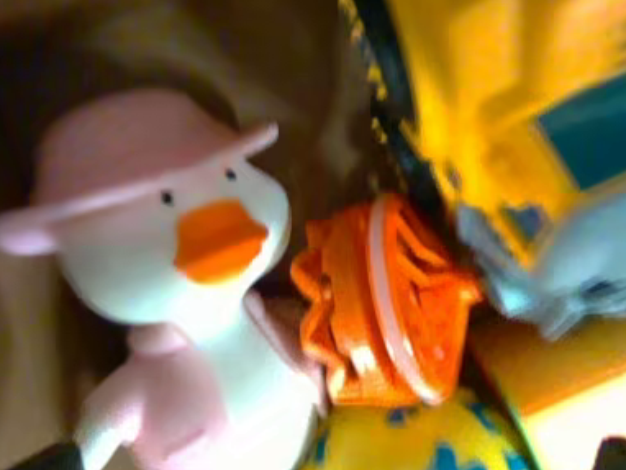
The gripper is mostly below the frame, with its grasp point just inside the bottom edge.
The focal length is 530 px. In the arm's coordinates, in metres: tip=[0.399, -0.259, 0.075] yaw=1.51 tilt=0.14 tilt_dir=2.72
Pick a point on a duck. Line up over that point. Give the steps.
Duck: at (156, 213)
Going straight down, the gripper lands at: (337, 386)
Error right in the picture ≈ -0.036 m
Error up in the picture ≈ 0.042 m
Picture right, in the arm's axes = (cos(yaw), sin(yaw)) = (cos(1.51), sin(1.51)) = (0.061, 0.998)
Picture up, in the arm's axes = (-sin(yaw), cos(yaw)) = (-0.998, 0.061)
Move = error right × picture right + error up × picture up = -0.036 × (0.061, 0.998) + 0.042 × (-0.998, 0.061) = (-0.044, -0.033) m
New position = tip + move = (0.399, -0.259) + (-0.044, -0.033) = (0.355, -0.292) m
Distance to move = √((-0.044)² + (-0.033)²) = 0.055 m
Lined up before moving (within 0.02 m)? 0.055 ≥ 0.02, so no
